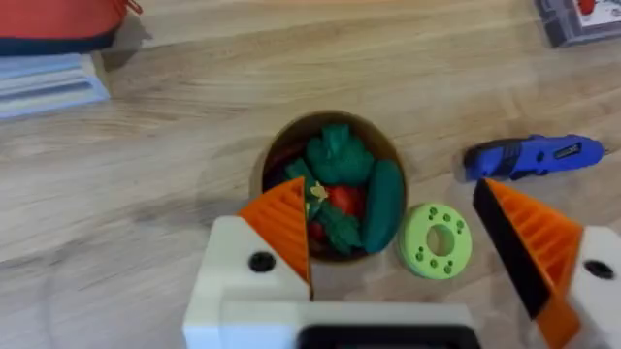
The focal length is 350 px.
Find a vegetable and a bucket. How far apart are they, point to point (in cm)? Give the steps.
Vegetable: pixel (385, 205), depth ≈ 30.8 cm
Bucket: pixel (335, 145), depth ≈ 31.9 cm
Gap across the image ≈ 6.8 cm
Depth gap = 31.9 − 30.8 = 1.1 cm
Straight-line distance = √(gap across the image² + depth gap²) = √(6.8² + 1.1²) = 6.9 cm
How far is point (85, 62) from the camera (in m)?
0.32
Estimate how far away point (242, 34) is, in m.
0.42
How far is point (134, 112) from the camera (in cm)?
36.9
